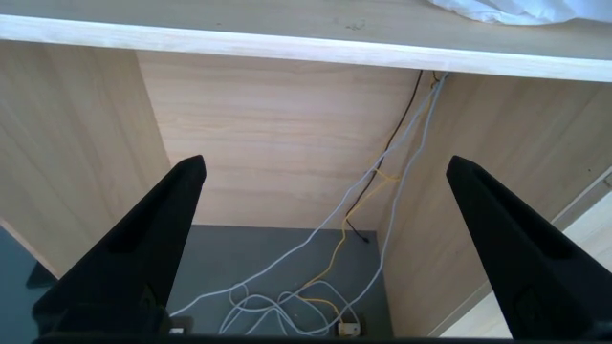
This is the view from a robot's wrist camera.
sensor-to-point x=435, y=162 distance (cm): 77.9
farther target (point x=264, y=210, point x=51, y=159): point x=264, y=210
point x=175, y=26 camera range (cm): 24.9
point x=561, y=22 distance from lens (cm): 32.1
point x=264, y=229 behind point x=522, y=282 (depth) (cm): 110.3
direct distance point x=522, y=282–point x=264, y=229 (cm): 113.2
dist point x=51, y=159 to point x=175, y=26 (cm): 40.6
